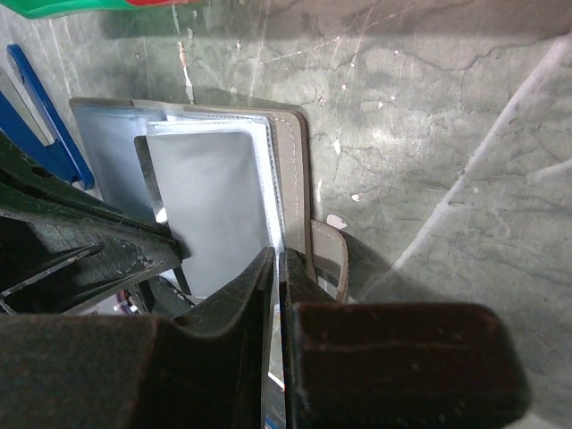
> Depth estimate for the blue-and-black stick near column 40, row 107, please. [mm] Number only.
339
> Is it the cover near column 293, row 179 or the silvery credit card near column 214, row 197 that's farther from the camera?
silvery credit card
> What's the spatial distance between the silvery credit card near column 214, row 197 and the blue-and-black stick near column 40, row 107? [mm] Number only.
299
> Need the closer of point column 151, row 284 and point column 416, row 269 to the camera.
point column 416, row 269
